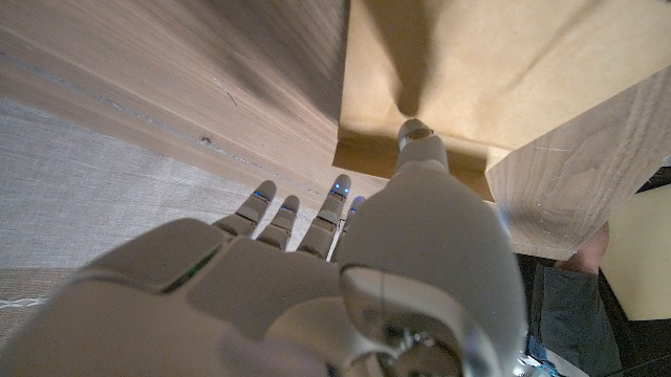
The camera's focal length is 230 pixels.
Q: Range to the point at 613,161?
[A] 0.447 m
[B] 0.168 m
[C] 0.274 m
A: B
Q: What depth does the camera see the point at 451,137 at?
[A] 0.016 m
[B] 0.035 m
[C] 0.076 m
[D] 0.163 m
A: D
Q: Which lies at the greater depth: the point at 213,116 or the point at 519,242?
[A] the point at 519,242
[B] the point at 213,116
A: A
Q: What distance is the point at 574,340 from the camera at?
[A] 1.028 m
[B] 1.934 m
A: A
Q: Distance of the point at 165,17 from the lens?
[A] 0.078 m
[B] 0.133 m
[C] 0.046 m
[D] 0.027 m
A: B
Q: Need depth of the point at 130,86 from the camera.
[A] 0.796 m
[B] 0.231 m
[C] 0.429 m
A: B
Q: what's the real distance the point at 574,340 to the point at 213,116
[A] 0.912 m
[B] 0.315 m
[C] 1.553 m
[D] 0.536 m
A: C
